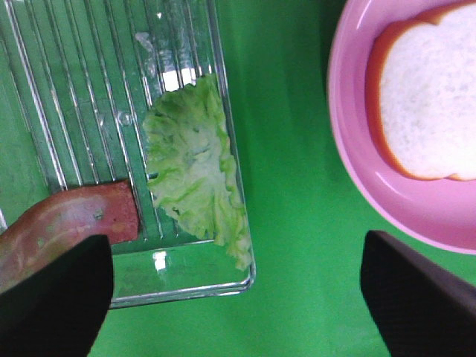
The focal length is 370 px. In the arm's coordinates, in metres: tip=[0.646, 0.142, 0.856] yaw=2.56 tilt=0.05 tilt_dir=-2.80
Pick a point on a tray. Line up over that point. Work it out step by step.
Tray: pixel (86, 65)
Going straight down, the gripper lands at: (231, 192)
Error right in the picture ≈ -0.084 m
Error up in the picture ≈ 0.051 m
Picture right, in the arm's axes = (cos(yaw), sin(yaw)) = (cos(2.56), sin(2.56)) = (-0.836, 0.549)
Picture up, in the arm's axes = (-sin(yaw), cos(yaw)) = (-0.549, -0.836)
Move = error right * picture right + error up * picture up = -0.084 * (-0.836, 0.549) + 0.051 * (-0.549, -0.836) = (0.042, -0.089) m
New position = tip + move = (0.646, 0.142) + (0.042, -0.089) = (0.688, 0.053) m
Length of the move = sqrt(0.042^2 + (-0.089)^2) = 0.098 m
Lined up before the move (within 0.02 m)? 0.098 >= 0.02, so no
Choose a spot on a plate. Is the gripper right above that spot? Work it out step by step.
Plate: pixel (433, 211)
Going straight down, the gripper lands at: (231, 192)
Error right in the picture ≈ 0.129 m
Error up in the picture ≈ -0.030 m
Picture right, in the arm's axes = (cos(yaw), sin(yaw)) = (cos(2.56), sin(2.56)) = (-0.836, 0.549)
Picture up, in the arm's axes = (-sin(yaw), cos(yaw)) = (-0.549, -0.836)
Move = error right * picture right + error up * picture up = 0.129 * (-0.836, 0.549) + (-0.030) * (-0.549, -0.836) = (-0.091, 0.096) m
New position = tip + move = (0.646, 0.142) + (-0.091, 0.096) = (0.555, 0.238) m
Length of the move = sqrt((-0.091)^2 + 0.096^2) = 0.132 m
Lined up (within 0.02 m)? 0.132 >= 0.02, so no
